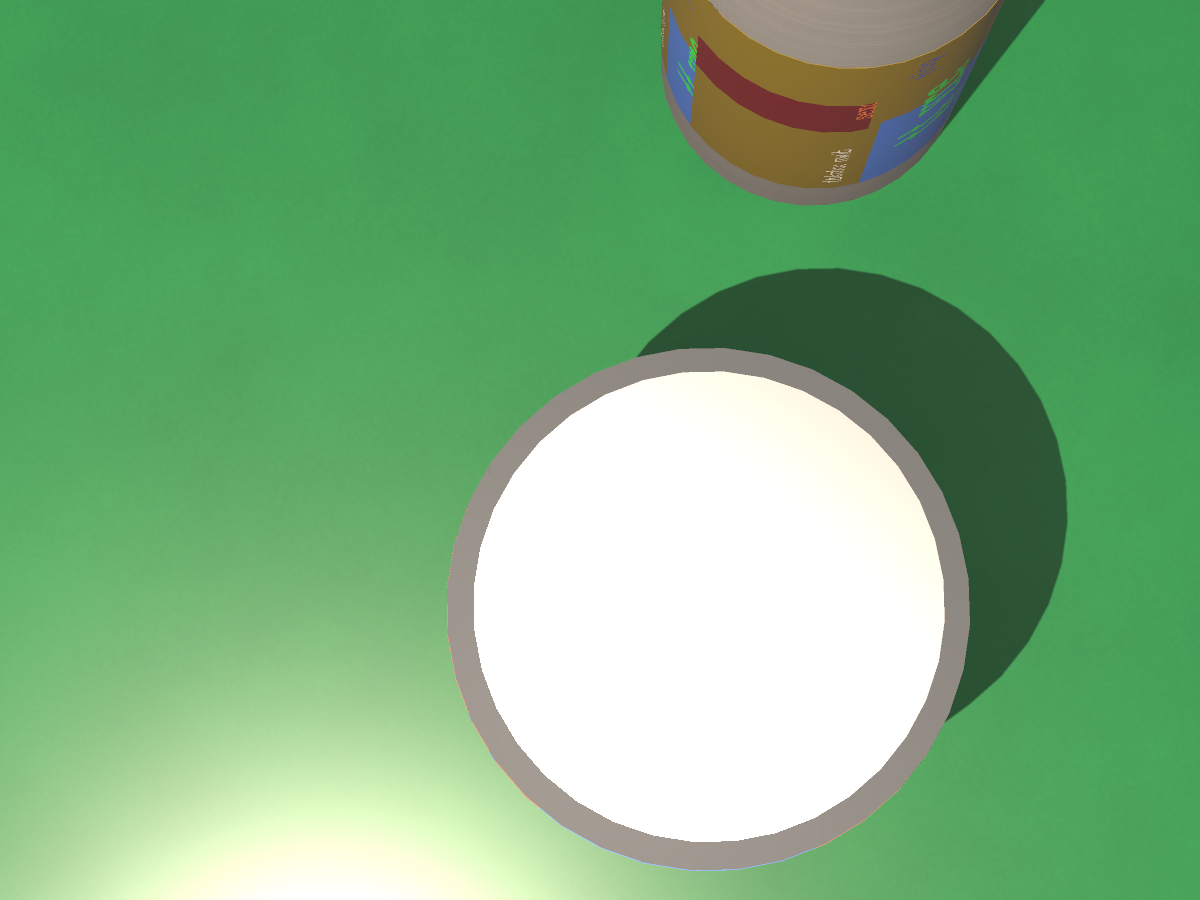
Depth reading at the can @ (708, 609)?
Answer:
39.9 centimetres.
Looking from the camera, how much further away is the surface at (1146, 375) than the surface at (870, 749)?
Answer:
Roughly 11.7 centimetres.
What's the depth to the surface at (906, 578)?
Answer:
It's roughly 39.9 centimetres from the lens.
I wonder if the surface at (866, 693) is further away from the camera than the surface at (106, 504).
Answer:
no
